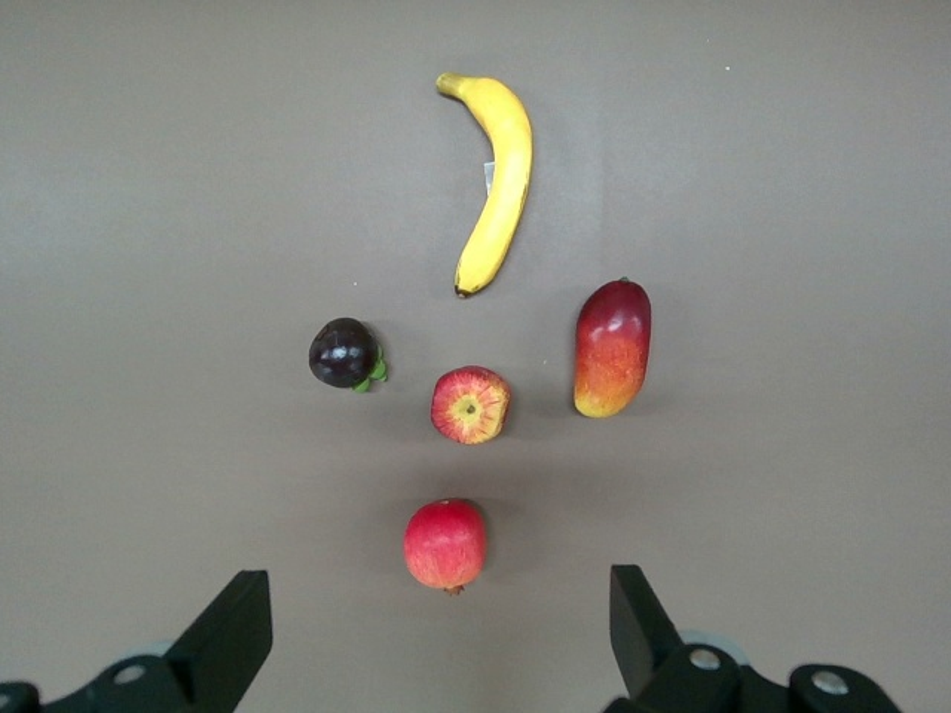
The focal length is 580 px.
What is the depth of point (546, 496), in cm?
55.4
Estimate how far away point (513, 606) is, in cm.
57.5
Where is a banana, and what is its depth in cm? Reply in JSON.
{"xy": [486, 97], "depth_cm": 46.8}
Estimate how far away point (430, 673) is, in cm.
59.4
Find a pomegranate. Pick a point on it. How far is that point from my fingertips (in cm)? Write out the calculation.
Where the fingertips would meet: pixel (443, 580), depth ≈ 16.4 cm
Pomegranate: pixel (443, 541), depth ≈ 50.1 cm
Ahead = object depth - fingertip depth = 50.1 - 16.4 = 33.7 cm
Right of the fingertips ≈ -2.1 cm
Down from the fingertips ≈ 9.3 cm
Total distance = √(ahead² + right² + down²) = √(33.7² + (-2.1)² + 9.3²) = 35.0 cm
